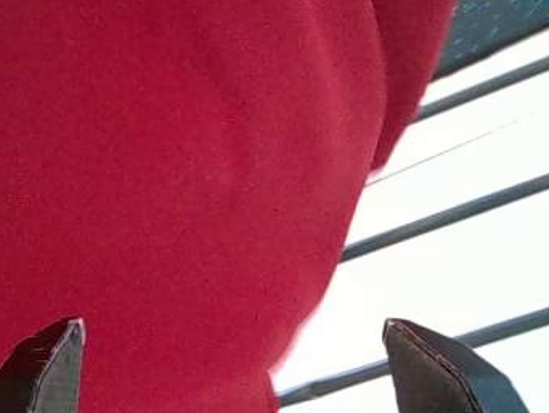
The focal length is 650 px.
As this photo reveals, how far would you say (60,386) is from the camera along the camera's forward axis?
8.9 centimetres

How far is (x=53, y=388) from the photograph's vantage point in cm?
8.7

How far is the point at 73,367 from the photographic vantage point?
98mm

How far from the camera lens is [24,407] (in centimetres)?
7.7
